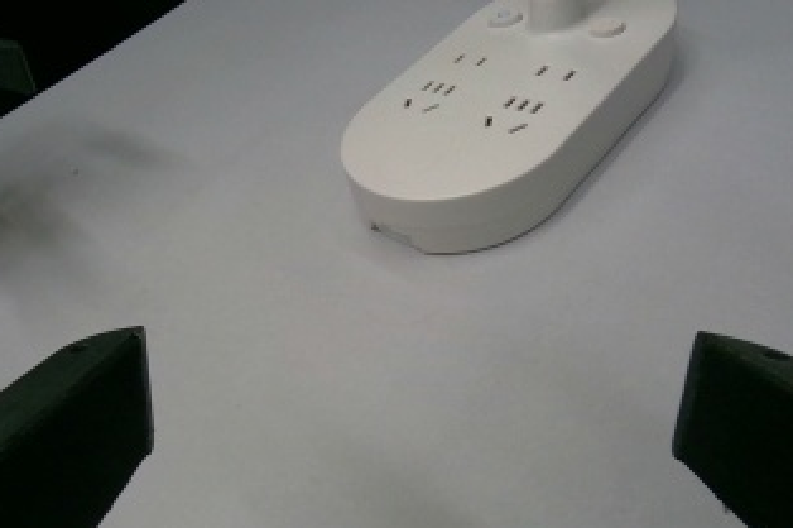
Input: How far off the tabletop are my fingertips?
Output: approximately 3.0 in
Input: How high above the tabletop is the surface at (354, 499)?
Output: approximately 0.0 in
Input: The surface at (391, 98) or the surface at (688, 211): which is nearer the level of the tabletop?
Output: the surface at (688, 211)
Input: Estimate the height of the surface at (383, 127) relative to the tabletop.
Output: approximately 1.2 in
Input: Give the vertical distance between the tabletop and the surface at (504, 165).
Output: approximately 1.2 in
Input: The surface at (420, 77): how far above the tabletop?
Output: approximately 1.2 in
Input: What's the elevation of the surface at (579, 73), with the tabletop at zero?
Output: approximately 1.2 in
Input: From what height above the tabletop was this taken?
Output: approximately 6.5 in
